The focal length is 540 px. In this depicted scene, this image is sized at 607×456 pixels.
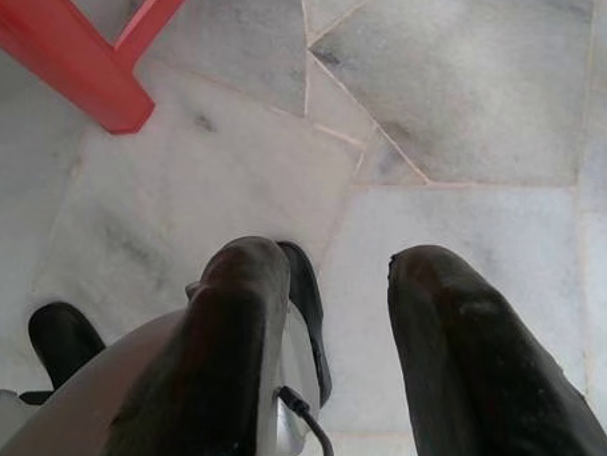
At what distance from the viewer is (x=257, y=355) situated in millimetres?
65

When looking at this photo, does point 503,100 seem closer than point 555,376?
No

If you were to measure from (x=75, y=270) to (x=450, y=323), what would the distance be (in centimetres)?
63.7

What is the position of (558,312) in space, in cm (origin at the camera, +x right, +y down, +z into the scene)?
(30.0, 10.0, 63.2)

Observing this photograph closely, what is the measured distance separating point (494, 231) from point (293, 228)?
0.236 m

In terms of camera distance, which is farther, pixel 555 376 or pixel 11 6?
pixel 11 6

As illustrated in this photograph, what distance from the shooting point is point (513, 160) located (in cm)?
62.7

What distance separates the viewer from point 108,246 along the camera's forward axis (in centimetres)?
63.4

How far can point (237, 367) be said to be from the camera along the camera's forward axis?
0.203 feet

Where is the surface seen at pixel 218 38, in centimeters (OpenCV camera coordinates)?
(-10.0, -22.1, 62.4)

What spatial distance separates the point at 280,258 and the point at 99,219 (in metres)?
0.586

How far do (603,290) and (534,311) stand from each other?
86 millimetres

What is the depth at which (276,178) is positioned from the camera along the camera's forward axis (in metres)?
0.629

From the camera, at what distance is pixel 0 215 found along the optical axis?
0.633m

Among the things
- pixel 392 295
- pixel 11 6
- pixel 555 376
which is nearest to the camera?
pixel 555 376

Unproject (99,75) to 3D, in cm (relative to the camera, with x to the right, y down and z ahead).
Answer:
(-18.6, -13.8, 48.5)

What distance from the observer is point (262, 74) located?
24.62 inches

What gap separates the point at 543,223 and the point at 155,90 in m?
0.481

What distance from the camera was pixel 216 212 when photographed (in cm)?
63.1

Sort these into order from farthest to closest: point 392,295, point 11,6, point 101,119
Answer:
point 101,119 > point 11,6 > point 392,295

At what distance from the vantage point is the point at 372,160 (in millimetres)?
627

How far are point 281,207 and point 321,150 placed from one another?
3.21 inches

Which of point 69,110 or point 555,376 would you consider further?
point 69,110
